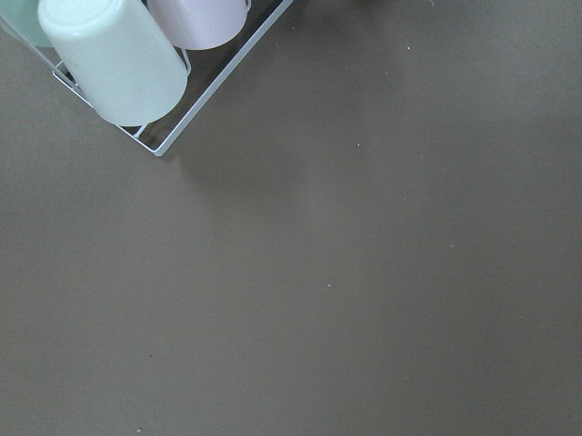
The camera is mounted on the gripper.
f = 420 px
camera to point x=415, y=221 distance pls
Give it in centimetres.
38.8 cm

What's the distance to point x=41, y=272 from the camera position, in centimetres?
38.8 cm

Point x=388, y=213 — depth, in centimetres?
38.9 cm

What's the depth to point x=92, y=371, in centimetres?
37.3 cm

